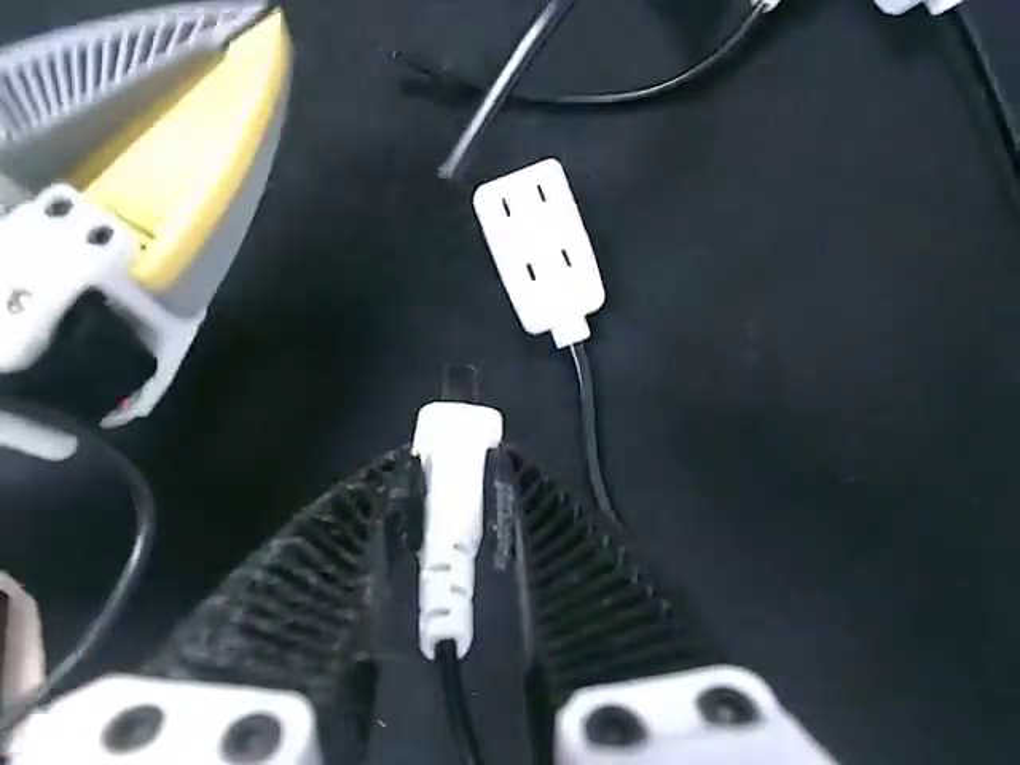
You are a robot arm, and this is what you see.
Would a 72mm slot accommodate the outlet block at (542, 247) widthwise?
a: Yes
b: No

a: Yes

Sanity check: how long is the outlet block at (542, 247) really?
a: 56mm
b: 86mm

a: 56mm

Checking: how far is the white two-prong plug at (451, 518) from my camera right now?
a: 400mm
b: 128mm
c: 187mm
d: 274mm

b: 128mm

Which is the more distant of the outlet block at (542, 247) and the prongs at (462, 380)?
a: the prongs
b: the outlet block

b: the outlet block

